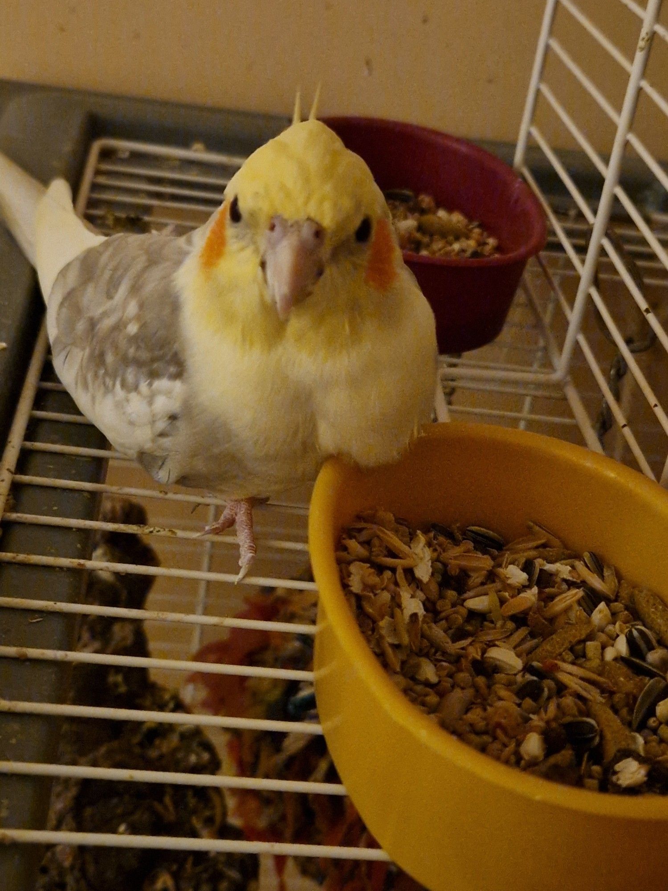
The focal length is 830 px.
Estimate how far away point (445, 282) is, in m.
0.262
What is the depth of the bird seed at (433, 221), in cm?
26.7
